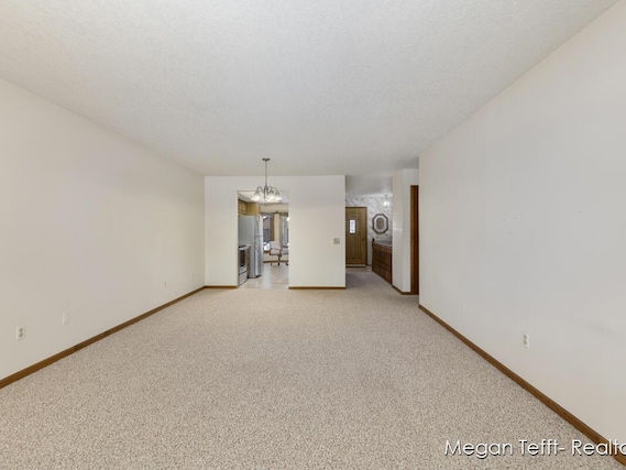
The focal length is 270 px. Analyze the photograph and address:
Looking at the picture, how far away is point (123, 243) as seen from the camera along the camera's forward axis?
11.3ft

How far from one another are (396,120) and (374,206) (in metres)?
7.06

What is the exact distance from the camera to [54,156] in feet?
8.26

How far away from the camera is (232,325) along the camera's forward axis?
11.9ft

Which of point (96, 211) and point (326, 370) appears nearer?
point (326, 370)

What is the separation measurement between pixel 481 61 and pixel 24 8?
9.68 feet

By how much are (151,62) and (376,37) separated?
1.63m

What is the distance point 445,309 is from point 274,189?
13.0ft

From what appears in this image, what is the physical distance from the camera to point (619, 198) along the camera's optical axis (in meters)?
1.54

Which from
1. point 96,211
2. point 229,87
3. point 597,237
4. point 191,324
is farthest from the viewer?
point 191,324

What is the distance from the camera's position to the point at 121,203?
340 cm

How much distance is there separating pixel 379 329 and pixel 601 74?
9.82ft

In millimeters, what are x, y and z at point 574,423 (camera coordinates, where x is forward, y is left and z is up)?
(1792, -1671, -1206)

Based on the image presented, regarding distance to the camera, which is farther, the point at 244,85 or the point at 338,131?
the point at 338,131

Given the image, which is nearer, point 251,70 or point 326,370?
point 251,70

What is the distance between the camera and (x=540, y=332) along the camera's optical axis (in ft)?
6.83

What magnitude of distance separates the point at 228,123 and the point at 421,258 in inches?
138

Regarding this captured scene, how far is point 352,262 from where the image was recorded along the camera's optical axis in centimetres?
998

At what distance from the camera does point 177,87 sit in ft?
7.48

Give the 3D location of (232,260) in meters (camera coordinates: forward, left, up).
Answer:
(5.94, 1.83, -0.57)

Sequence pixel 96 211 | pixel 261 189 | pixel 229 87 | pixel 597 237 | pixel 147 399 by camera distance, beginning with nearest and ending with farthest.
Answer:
pixel 597 237 < pixel 147 399 < pixel 229 87 < pixel 96 211 < pixel 261 189

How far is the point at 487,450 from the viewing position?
159cm

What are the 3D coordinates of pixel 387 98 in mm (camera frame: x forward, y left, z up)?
(2574, -705, 1299)
